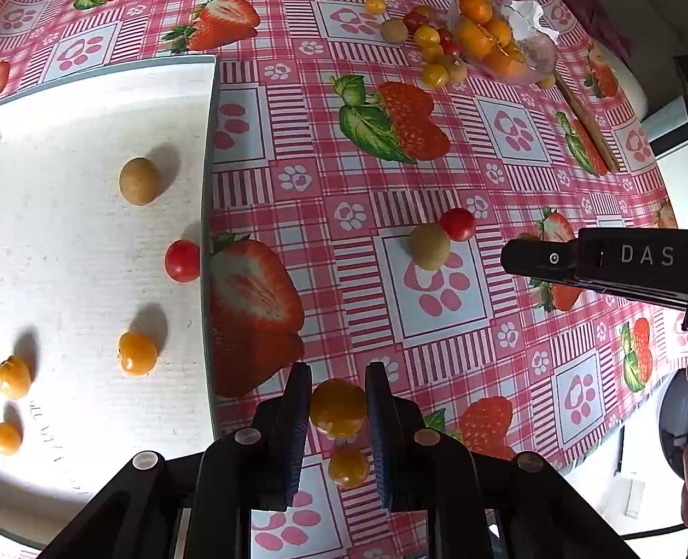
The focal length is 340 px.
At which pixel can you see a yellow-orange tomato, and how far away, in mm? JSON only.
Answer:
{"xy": [338, 406], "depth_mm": 114}

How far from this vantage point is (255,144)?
194mm

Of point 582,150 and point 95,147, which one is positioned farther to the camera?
point 582,150

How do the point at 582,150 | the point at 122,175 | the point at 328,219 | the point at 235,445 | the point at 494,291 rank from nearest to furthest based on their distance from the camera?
the point at 235,445 → the point at 122,175 → the point at 328,219 → the point at 494,291 → the point at 582,150

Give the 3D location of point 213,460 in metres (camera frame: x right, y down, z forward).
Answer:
(-0.030, 0.041, 0.065)

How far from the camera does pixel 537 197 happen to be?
248 millimetres

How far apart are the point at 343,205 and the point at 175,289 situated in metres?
0.11

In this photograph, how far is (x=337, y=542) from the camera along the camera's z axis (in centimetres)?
15.8

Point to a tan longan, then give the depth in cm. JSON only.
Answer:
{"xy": [139, 181], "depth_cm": 14.7}

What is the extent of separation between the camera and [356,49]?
0.759 feet

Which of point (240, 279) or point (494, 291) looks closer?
point (240, 279)

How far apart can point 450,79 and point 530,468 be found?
27.6 centimetres

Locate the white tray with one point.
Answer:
(211,141)

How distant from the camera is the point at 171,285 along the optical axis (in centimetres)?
16.3

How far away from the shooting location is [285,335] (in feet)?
0.58

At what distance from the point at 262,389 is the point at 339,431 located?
7.0 centimetres

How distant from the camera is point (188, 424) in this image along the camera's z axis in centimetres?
15.1

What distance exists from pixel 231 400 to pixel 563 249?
18.1cm

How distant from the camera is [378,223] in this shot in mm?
204

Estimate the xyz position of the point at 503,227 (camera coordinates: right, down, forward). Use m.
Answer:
(0.119, -0.039, 0.230)
